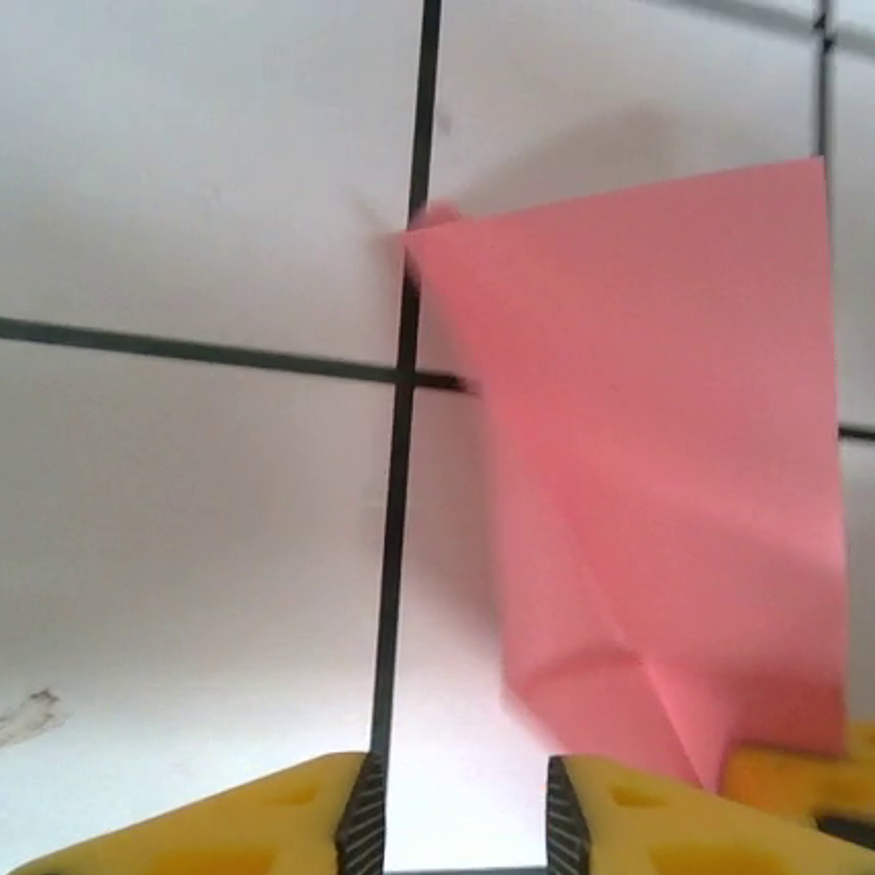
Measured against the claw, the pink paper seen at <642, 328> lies right.
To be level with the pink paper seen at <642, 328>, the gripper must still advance 4 in.
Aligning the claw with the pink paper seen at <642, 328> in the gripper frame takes 1 in right and 1 in up.
